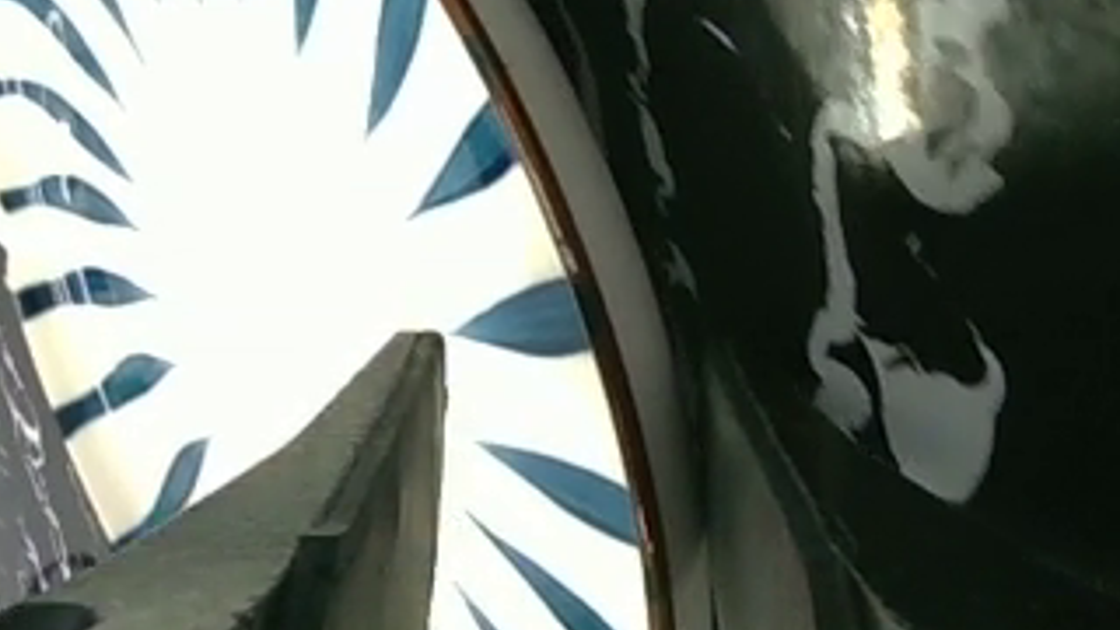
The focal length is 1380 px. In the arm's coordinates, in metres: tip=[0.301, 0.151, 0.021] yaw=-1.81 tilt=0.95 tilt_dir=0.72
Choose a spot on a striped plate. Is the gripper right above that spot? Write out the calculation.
Striped plate: pixel (267, 159)
Where the gripper would land: (589, 360)
Error right in the image ≈ -0.075 m
Error up in the image ≈ 0.002 m
Image right, in the arm's axes = (cos(yaw), sin(yaw)) = (cos(-1.81), sin(-1.81)) = (-0.237, -0.972)
Image up, in the arm's axes = (-sin(yaw), cos(yaw)) = (0.972, -0.237)
Move = error right × image right + error up × image up = -0.075 × (-0.237, -0.972) + 0.002 × (0.972, -0.237) = (0.020, 0.072) m
New position = tip + move = (0.301, 0.151) + (0.020, 0.072) = (0.321, 0.223) m
Distance to move = √(0.020² + 0.072²) = 0.075 m
Lined up (within 0.02 m)? 0.075 ≥ 0.02, so no
